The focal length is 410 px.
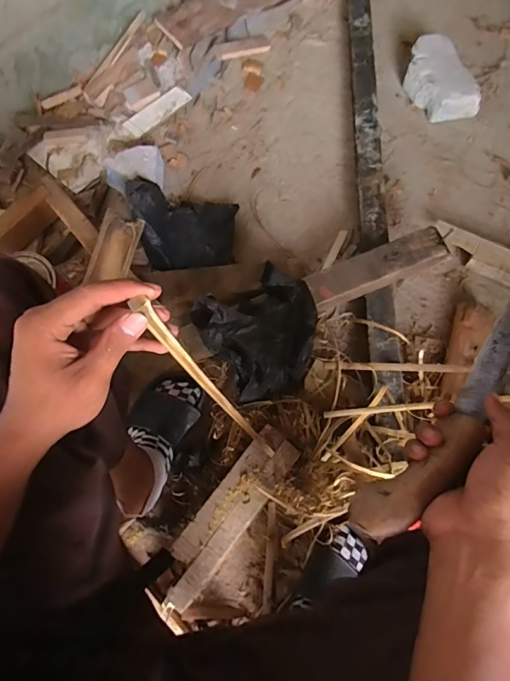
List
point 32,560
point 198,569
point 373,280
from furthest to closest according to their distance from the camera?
point 373,280 → point 198,569 → point 32,560

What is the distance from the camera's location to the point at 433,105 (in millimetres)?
940

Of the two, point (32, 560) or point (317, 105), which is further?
point (317, 105)

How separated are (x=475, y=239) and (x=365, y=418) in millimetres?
435

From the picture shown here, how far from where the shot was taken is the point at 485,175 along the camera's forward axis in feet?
3.04

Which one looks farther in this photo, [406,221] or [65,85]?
[65,85]

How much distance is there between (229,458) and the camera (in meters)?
0.69

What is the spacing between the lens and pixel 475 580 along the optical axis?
10.38 inches

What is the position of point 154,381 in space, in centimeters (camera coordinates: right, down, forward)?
(-19.4, 8.0, 78.0)

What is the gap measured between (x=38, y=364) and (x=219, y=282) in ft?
1.87

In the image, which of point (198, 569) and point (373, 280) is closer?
point (198, 569)

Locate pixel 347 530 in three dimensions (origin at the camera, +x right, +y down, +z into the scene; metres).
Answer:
(0.154, 0.316, 0.674)

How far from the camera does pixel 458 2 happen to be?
106.7cm

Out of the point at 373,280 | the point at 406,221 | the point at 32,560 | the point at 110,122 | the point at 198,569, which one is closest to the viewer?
the point at 32,560

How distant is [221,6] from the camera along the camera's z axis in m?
1.06

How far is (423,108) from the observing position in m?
0.97

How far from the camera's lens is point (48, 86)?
985mm

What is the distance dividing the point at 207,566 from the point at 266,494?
142 mm

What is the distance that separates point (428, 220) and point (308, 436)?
0.55 m

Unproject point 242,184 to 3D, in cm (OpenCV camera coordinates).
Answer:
(-2.8, -36.1, 93.6)

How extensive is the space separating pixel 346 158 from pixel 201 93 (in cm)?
40.8

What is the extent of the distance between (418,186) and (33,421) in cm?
91.2

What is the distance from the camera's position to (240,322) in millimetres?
656
